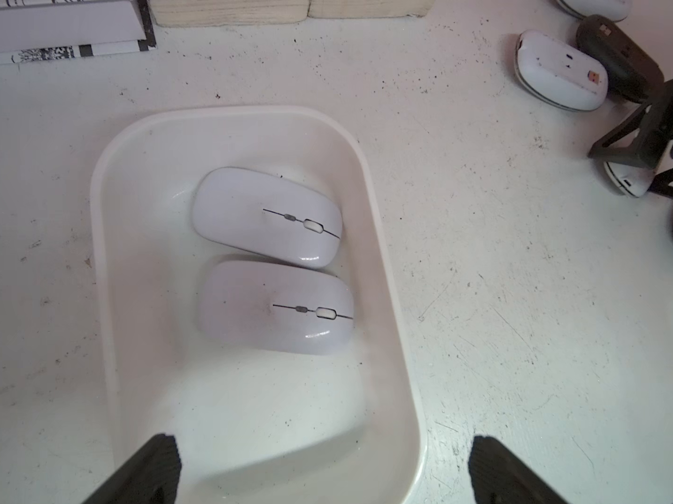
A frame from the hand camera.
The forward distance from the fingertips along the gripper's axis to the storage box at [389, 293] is 4.3 inches.
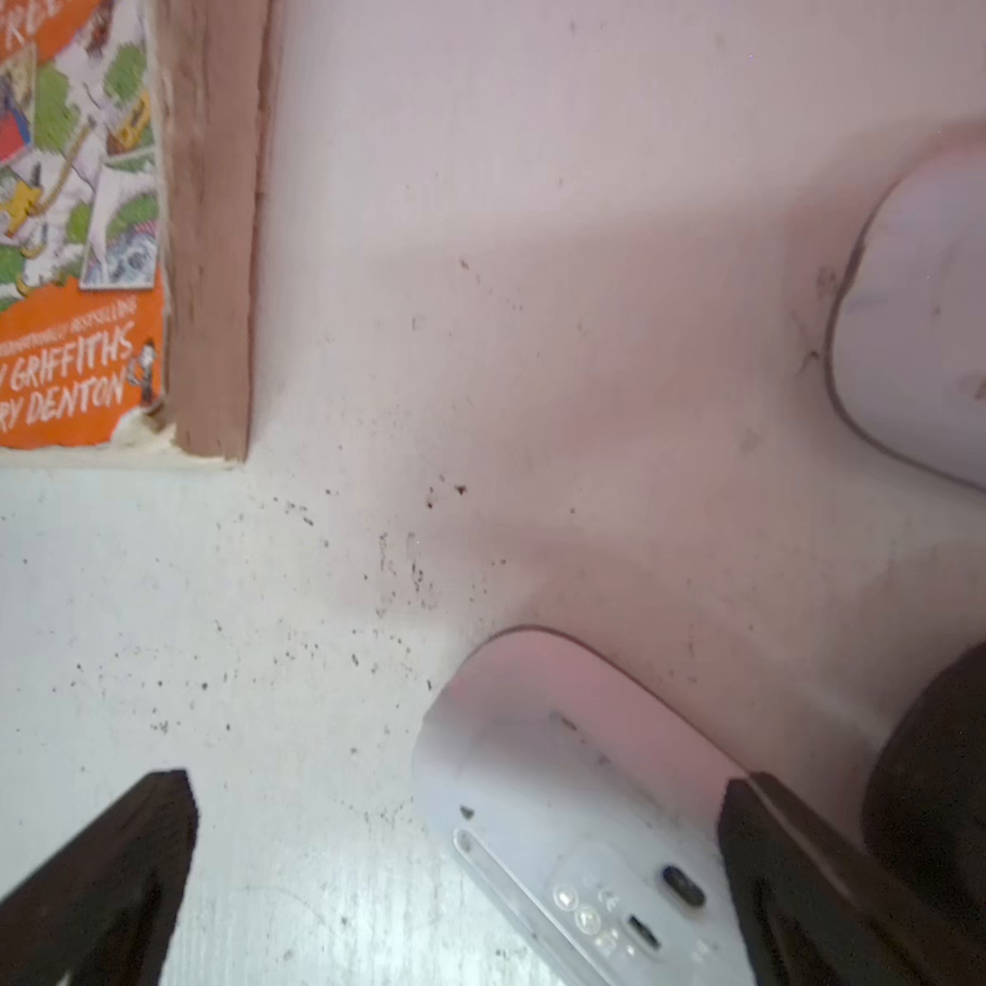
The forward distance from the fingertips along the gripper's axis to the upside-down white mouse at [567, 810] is 0.4 inches.
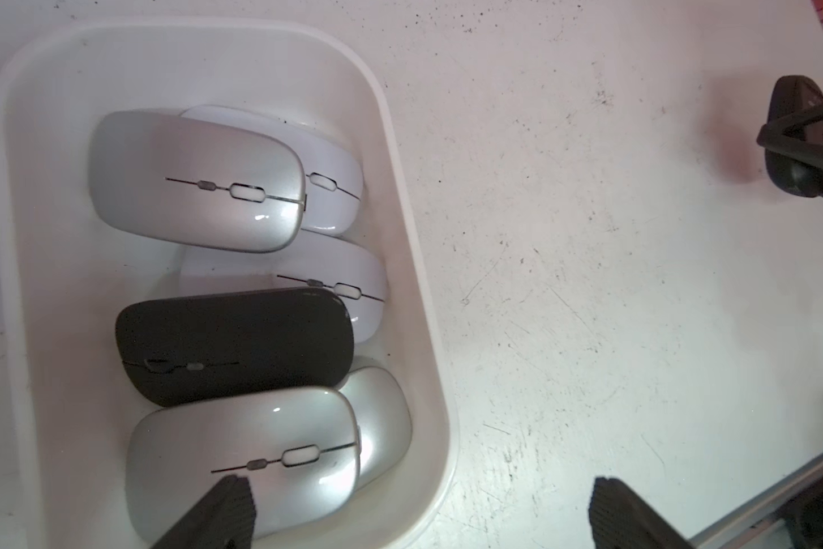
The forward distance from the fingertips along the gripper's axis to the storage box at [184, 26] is 5.9 inches.
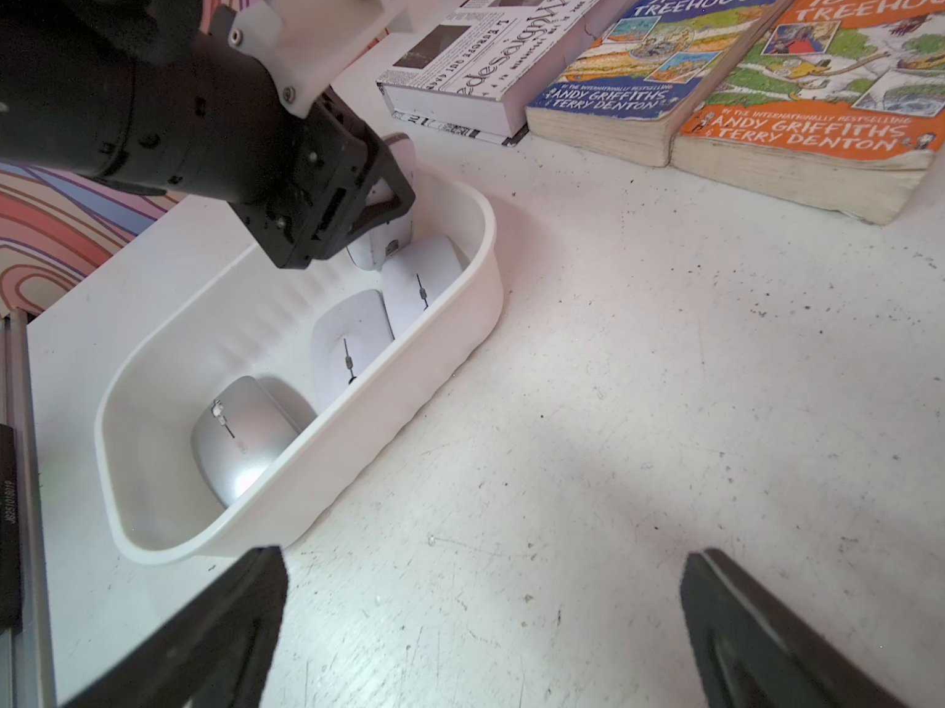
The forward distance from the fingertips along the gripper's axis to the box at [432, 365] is 5.6 inches.
